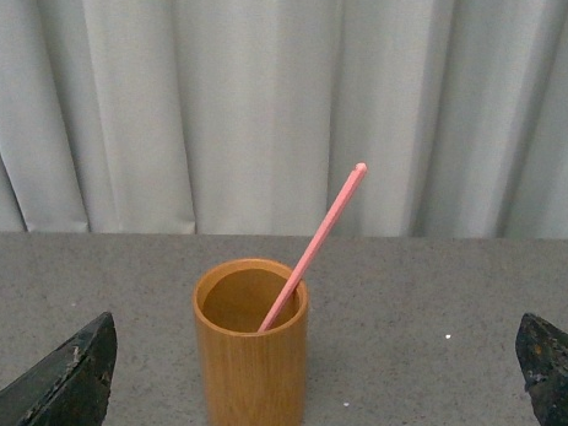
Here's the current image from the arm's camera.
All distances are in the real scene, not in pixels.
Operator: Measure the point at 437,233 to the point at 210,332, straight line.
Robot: 46.7 cm
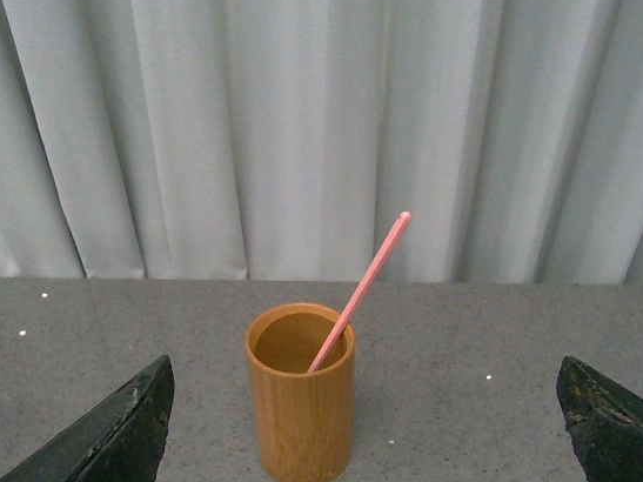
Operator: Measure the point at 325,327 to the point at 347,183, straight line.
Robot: 24.6 cm
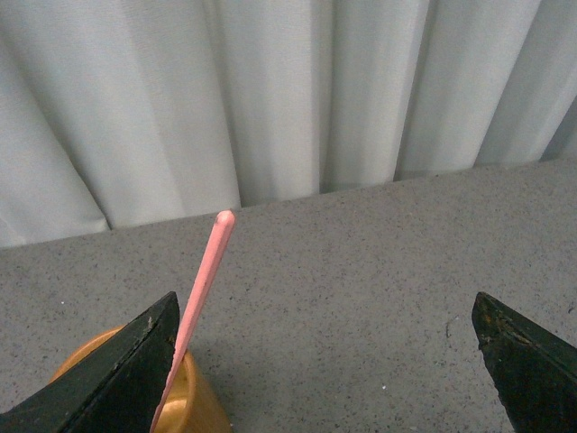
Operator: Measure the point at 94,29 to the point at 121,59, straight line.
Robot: 3.0 cm
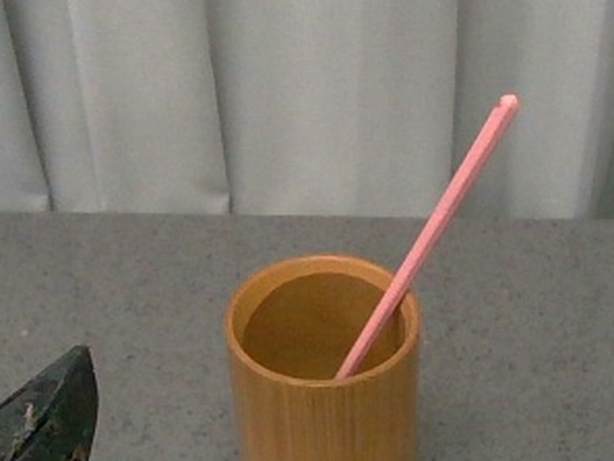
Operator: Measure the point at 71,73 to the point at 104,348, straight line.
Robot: 20.9 cm
